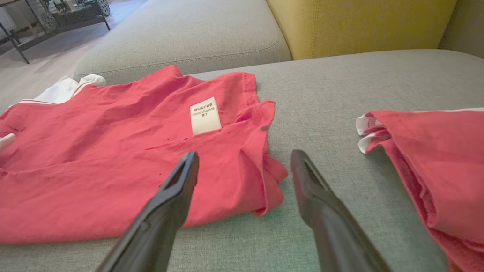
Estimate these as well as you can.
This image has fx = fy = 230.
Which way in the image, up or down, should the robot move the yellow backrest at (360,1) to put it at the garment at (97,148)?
Down
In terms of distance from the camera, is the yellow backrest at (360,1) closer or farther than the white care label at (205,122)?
Farther
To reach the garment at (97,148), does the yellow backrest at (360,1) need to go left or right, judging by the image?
Left
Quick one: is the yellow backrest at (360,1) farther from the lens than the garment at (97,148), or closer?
Farther
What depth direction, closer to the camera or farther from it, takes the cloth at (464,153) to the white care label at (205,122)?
Farther
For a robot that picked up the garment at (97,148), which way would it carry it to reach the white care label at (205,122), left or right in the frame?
Right
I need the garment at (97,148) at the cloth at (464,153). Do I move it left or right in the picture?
Right
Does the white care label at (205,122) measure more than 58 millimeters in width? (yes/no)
No
